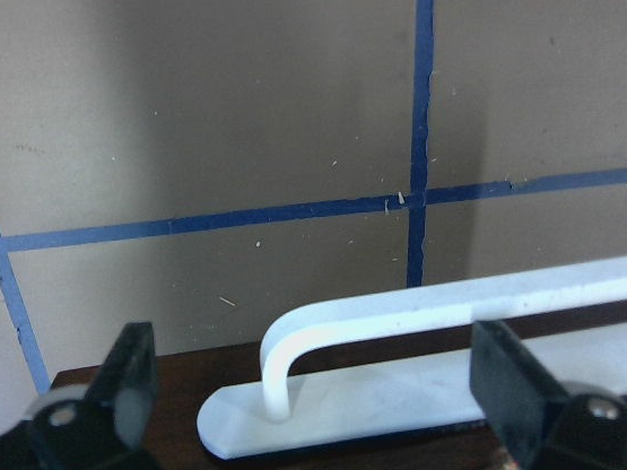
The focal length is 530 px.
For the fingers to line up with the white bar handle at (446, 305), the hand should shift 39 millimetres right.
